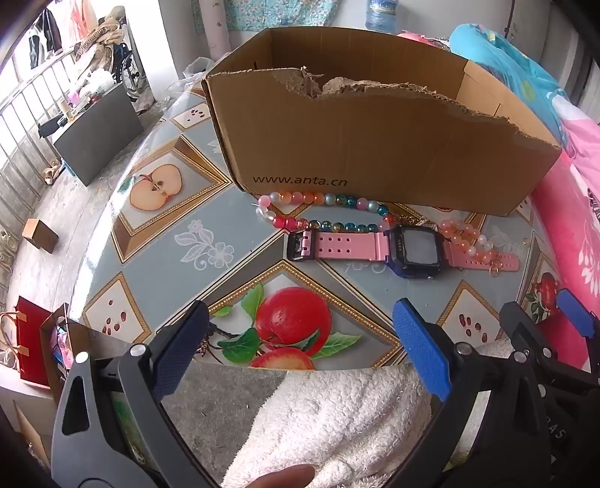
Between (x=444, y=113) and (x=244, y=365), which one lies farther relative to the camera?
(x=244, y=365)

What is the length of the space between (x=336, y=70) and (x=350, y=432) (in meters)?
0.408

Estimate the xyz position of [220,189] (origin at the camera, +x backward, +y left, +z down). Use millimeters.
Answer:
(-207, 78, -47)

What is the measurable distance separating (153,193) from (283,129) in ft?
0.533

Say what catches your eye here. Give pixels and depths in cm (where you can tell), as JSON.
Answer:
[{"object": "torn cardboard box", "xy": [374, 142], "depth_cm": 13.9}, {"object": "pink-strapped watch", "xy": [413, 249], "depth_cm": 15.5}, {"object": "fruit-patterned table", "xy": [179, 233], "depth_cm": 18.4}, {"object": "orange-pink bead bracelet", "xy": [465, 240]}, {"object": "dark cabinet", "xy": [97, 138]}, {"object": "multicoloured bead bracelet", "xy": [318, 210]}]

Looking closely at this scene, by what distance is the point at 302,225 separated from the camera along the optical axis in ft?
0.580

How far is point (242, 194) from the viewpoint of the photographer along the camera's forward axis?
0.668ft

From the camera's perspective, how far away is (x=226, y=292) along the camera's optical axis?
15.9 centimetres

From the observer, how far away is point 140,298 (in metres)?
0.152

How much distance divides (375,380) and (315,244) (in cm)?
11.2

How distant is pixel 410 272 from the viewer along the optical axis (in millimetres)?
151

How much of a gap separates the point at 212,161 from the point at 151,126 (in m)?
1.455

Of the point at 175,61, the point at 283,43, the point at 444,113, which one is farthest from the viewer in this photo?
the point at 175,61

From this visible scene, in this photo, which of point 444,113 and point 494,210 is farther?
point 494,210

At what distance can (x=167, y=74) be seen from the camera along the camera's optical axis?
46.27 inches

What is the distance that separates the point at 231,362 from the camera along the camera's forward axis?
0.134 metres

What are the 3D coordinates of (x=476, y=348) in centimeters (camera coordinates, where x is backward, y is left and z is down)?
(-12.7, -13.8, 8.7)

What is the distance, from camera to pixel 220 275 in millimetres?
165
